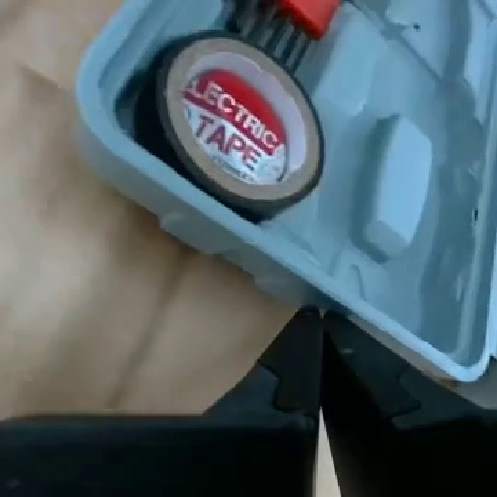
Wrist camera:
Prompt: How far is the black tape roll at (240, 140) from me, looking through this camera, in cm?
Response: 9.9

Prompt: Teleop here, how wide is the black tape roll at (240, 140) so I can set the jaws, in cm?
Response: 4.3

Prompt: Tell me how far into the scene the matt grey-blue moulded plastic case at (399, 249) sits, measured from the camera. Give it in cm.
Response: 13.0

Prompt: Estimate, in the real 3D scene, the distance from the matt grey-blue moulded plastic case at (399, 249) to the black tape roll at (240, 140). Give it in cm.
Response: 5.8

